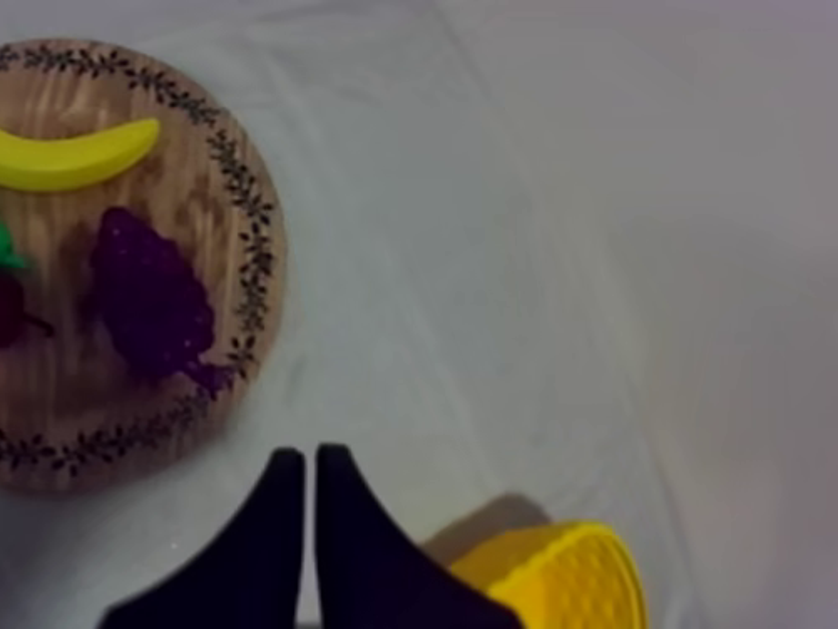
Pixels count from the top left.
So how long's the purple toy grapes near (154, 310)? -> ~11.6 centimeters
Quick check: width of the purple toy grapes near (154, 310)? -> ~6.0 centimeters
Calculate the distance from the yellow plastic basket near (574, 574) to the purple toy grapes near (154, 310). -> ~37.1 centimeters
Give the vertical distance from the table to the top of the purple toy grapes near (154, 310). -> ~4.7 centimeters
